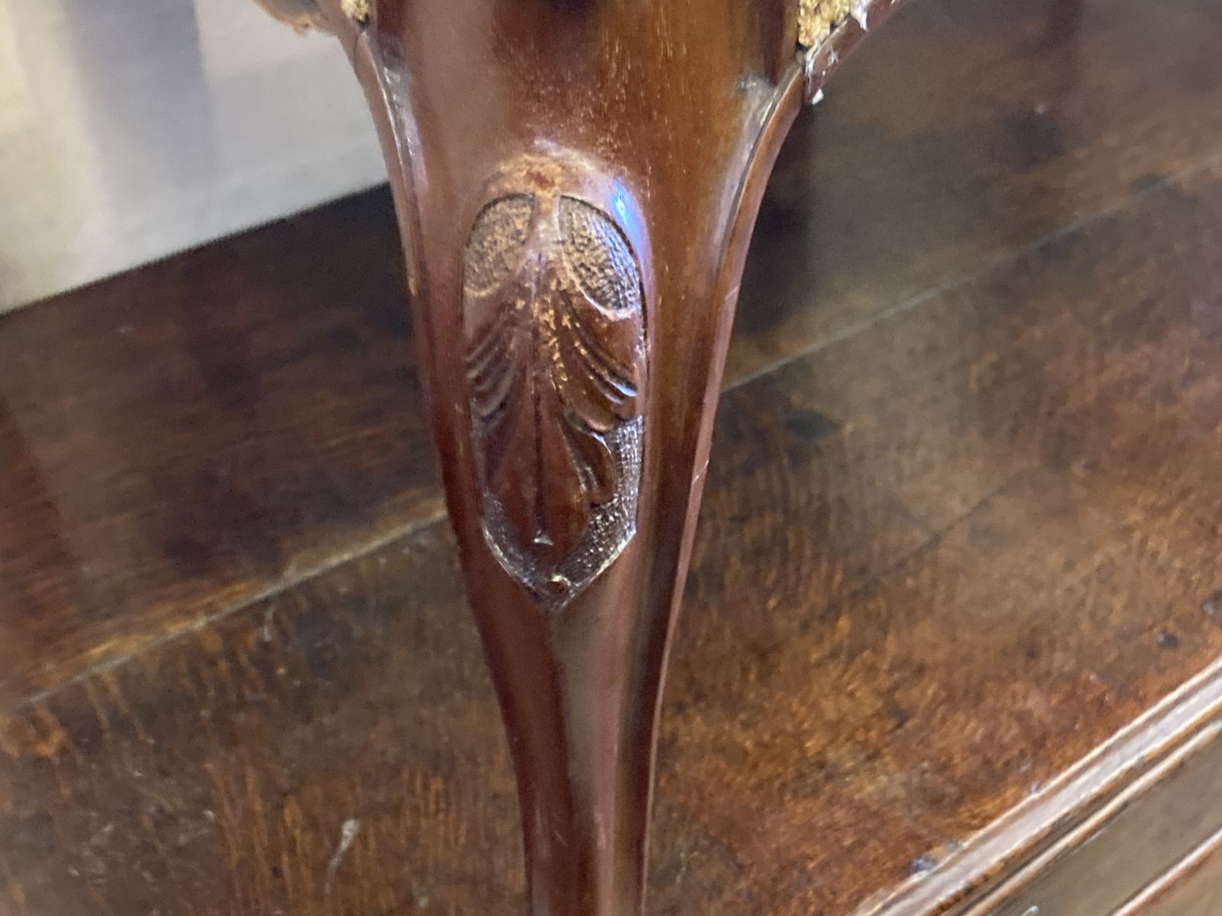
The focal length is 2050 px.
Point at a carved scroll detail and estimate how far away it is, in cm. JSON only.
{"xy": [555, 378], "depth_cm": 39.5}
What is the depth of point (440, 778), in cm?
62.5
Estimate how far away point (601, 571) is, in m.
0.427
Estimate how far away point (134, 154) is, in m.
0.847
